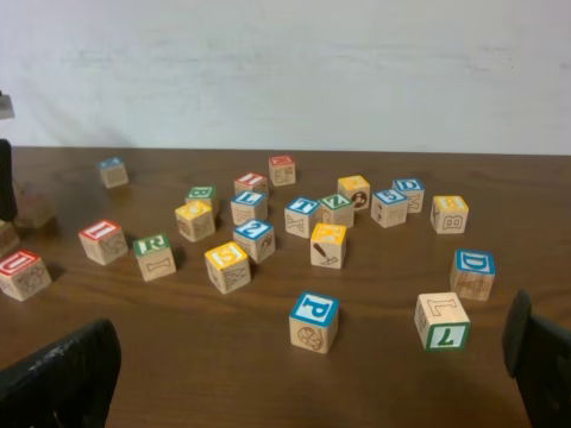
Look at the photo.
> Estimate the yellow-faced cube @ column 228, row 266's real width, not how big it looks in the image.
Probably around 40 mm.
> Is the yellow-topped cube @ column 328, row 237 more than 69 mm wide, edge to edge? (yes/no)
No
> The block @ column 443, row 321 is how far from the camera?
That's 277 mm.
